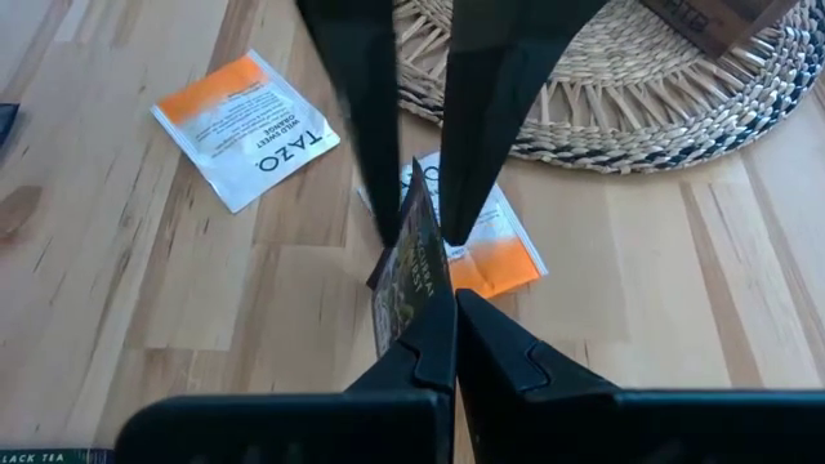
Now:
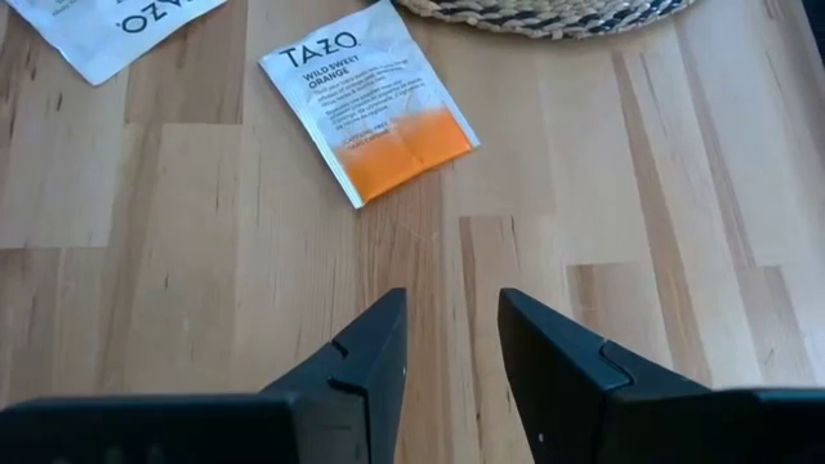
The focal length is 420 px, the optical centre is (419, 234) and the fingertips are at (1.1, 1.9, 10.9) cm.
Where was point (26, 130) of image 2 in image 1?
[180, 249]
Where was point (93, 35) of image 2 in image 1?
[237, 173]
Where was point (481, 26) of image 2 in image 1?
[554, 163]
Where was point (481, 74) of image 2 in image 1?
[553, 204]
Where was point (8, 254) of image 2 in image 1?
[154, 353]
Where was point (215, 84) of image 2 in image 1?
[325, 213]
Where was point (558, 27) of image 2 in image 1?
[626, 164]
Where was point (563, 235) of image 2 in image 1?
[638, 362]
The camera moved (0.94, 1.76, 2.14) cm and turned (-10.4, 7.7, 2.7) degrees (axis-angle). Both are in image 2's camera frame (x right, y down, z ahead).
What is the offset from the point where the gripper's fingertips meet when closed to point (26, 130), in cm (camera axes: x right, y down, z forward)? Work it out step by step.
Same point in image 1: (180, 249)
Lens distortion: small
Corrected for the turn = (180, 249) rotated by (10.4, -7.7, -2.7) degrees = (95, 184)
Parallax in x = 95 - 26 = 69 px
Pixels from centre = 95 - 419 = -324 px
Depth = (focal length * move right - pixels from centre * move ahead) / parallax = (420 * 0.94 - (-324) * 2.14) / 69 = (394.8 - (-693.36)) / 69 = 1088.16 / 69 = 15.8 cm
Right of the camera ~ -15.0 cm
Down from the camera ~ -3.9 cm
Offset = (right, down, depth) - fingertips = (-15.0, -3.9, 15.8) - (1.1, 1.9, 10.9) = (-16.1, -5.8, 4.9) cm
Between the fingers? no
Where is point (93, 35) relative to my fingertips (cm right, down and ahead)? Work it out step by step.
Same point in image 1: (237, 173)
Lens distortion: small
Corrected for the turn = (237, 173) rotated by (10.4, -7.7, -2.7) degrees = (150, 96)
Parallax in y = 96 - 35 = 61 px
Pixels from centre = 96 - 234 = -138 px
Depth = (focal length * move down - pixels from centre * move ahead) / parallax = (420 * 1.76 - (-138) * 2.14) / 61 = (739.2 - (-295.32)) / 61 = 1034.52 / 61 = 17.0 cm
Right of the camera ~ -13.4 cm
Down from the camera ~ -8.1 cm
Offset = (right, down, depth) - fingertips = (-13.4, -8.1, 17.0) - (1.1, 1.9, 10.9) = (-14.5, -10.0, 6.1) cm
Between the fingers? no
